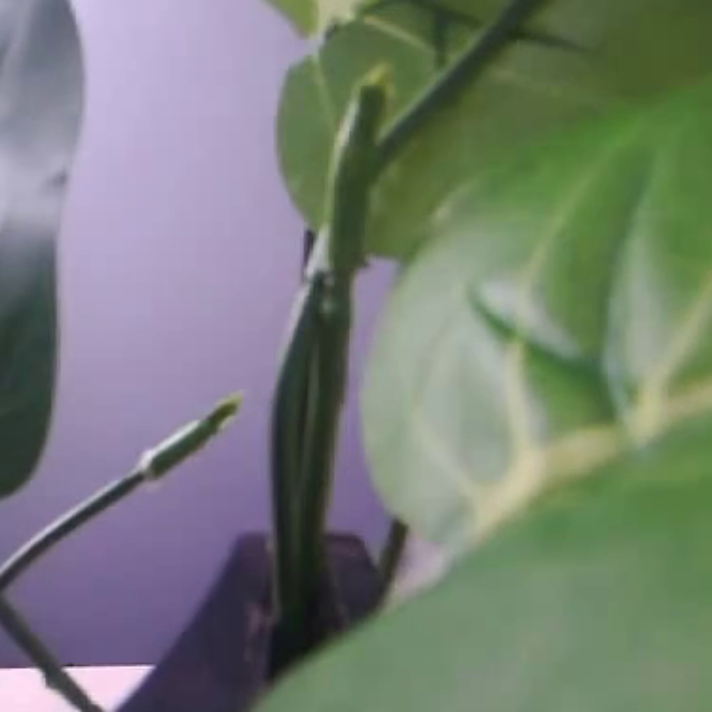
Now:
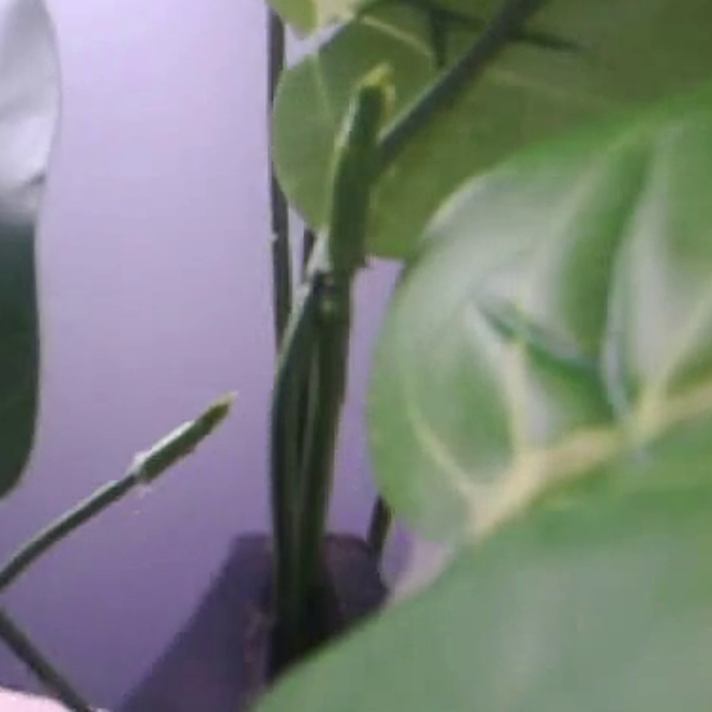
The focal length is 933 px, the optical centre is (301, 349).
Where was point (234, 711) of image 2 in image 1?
on the gripper
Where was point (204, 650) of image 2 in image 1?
on the gripper
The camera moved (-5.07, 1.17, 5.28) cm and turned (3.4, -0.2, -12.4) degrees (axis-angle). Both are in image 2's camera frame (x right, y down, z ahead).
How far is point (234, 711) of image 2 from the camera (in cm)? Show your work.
Same point in image 1: it moves with the camera, so can't triangulate
Depth: about 7.7 cm
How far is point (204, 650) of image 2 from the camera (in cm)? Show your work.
Same point in image 1: it moves with the camera, so can't triangulate
Depth: about 8.7 cm
